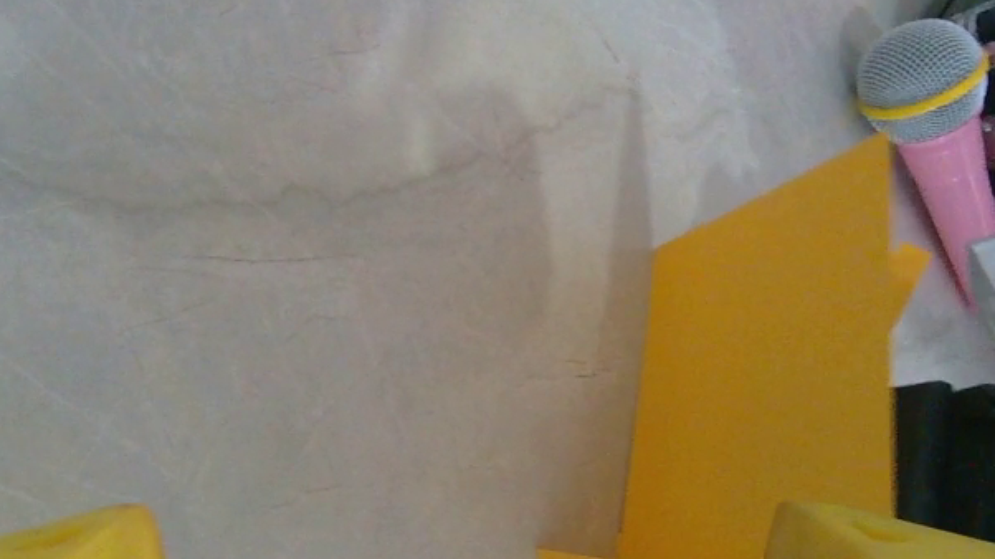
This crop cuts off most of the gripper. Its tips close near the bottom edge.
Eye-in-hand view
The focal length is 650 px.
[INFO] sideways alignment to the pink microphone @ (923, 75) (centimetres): right 21
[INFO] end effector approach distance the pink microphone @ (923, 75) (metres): 0.24
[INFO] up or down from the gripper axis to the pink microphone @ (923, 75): up
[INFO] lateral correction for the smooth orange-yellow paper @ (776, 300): right
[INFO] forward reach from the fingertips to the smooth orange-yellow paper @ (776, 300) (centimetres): 9
